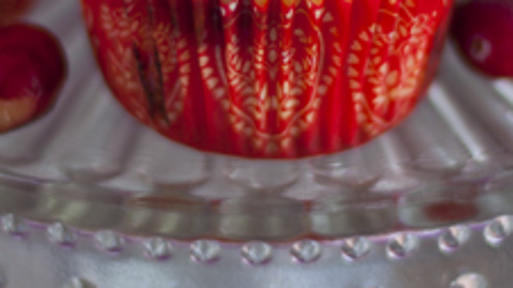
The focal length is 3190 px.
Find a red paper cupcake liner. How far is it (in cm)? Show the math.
Location: (259, 55)
Edges: (91, 37), (432, 73)
Span in the image = sqrt((432 - 91)^2 + (73 - 37)^2) = 343 px
True span: about 5.7 cm
Depth = focal length * true span / span in the image = 3190 * 5.7 / 343 = 53.0 cm
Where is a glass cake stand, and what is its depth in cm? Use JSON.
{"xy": [239, 248], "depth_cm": 52.8}
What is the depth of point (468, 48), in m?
0.55
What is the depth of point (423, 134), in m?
0.56
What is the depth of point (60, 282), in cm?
53.5
